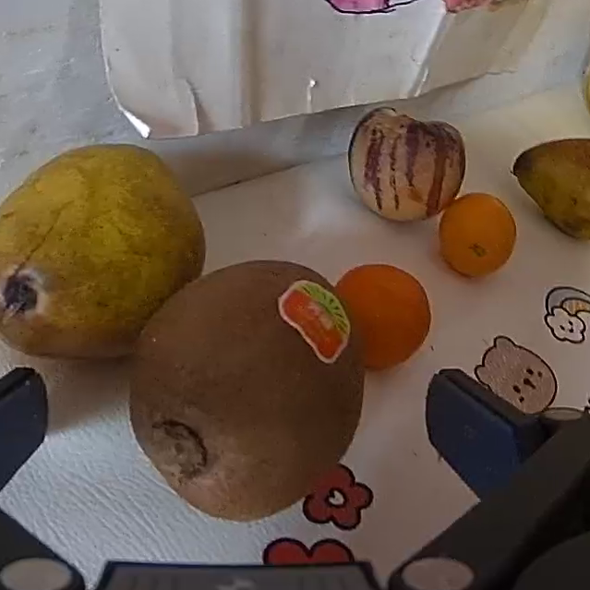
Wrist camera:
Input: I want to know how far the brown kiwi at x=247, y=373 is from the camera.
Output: 13.3cm
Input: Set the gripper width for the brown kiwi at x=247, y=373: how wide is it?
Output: 5.3cm
